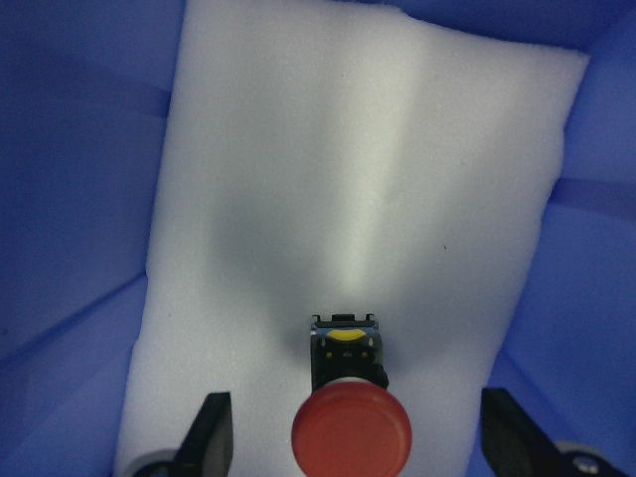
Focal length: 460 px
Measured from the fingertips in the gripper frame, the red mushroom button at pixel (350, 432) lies 0.2cm to the left, 0.2cm down and 1.5cm back.
